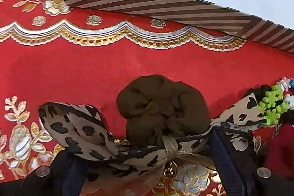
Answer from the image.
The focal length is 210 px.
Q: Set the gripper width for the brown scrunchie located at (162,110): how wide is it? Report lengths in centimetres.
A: About 4.6 centimetres.
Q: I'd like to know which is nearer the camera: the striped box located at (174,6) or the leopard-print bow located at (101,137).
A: The leopard-print bow.
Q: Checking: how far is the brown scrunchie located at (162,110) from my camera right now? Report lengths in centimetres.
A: About 10.8 centimetres.
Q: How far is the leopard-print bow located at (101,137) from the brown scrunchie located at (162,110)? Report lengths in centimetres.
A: About 3.4 centimetres.
